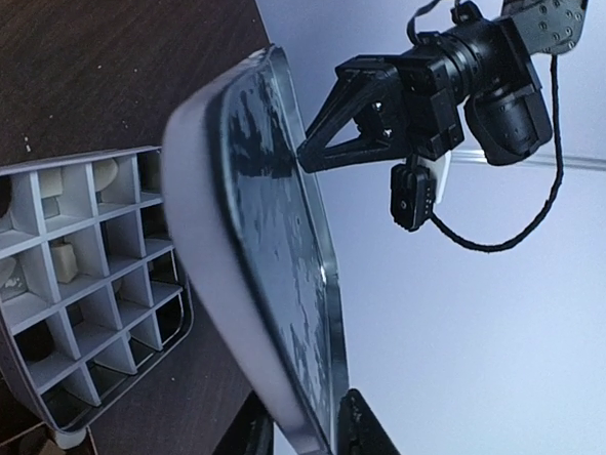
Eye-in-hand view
Prompt: Quick one: depth of the surface at (98, 123)? Roughly is fine.
Response: about 259 millimetres

Prompt: Quick one: depth of the surface at (567, 129)? Roughly is fine.
Response: about 667 millimetres

Prompt: Quick one: depth of the surface at (329, 7)? Roughly is fine.
Response: about 549 millimetres

Prompt: Quick one: depth of the surface at (114, 168)? Roughly is fine.
Response: about 240 millimetres

Prompt: Quick one: depth of the surface at (58, 228)? Roughly is fine.
Response: about 184 millimetres

Prompt: Quick one: depth of the surface at (362, 426)? Roughly is fine.
Response: about 71 millimetres

Prompt: Tell me the distance between the surface at (329, 7) and the surface at (114, 168). Roughly is fine.
Response: about 511 millimetres

